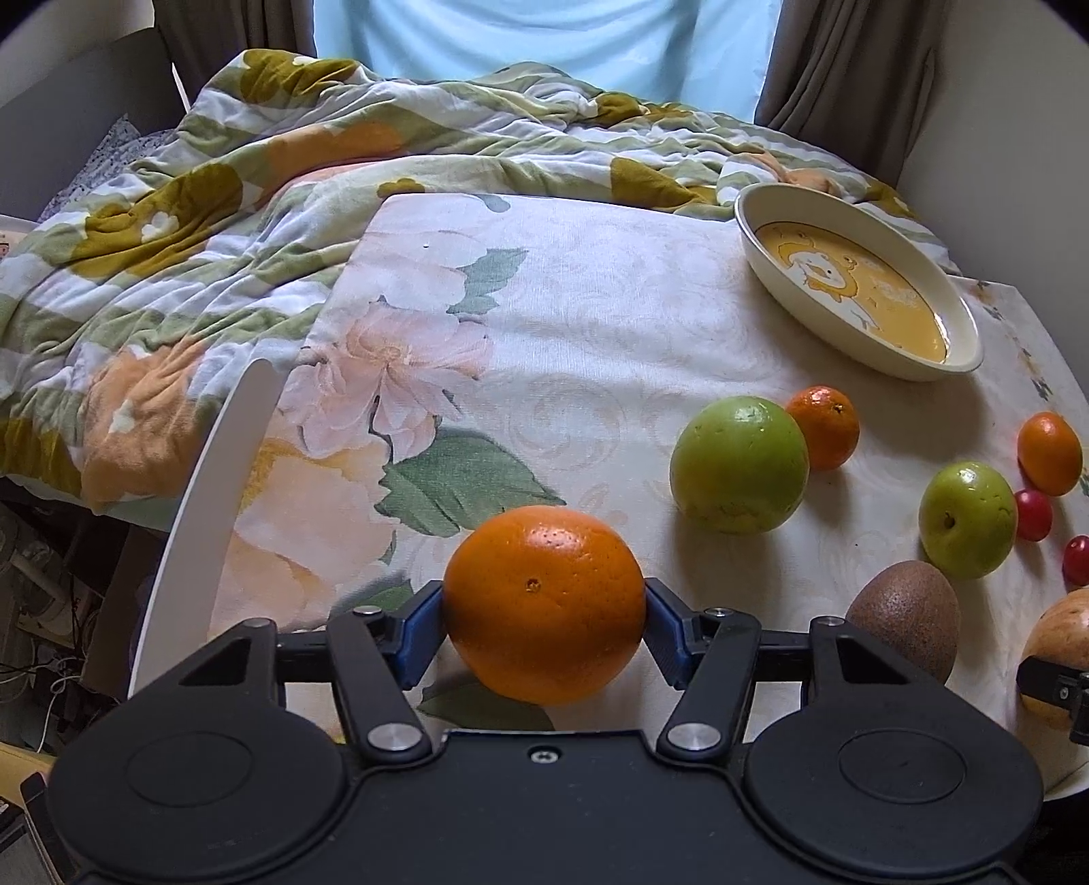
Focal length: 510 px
- Tell me if the large round orange at [542, 591] is wider than 0.02m.
A) No B) Yes
- B
- What distance is there between the bowl at [844, 274] and the large round orange at [542, 591]?
A) 0.325m B) 0.652m
- A
- The large round orange at [542, 591] or the bowl: which one is nearer the camera?
A) the large round orange B) the bowl
- A
- i need the depth for the kiwi at [909, 606]
A) 0.067m B) 0.135m C) 0.273m
- B
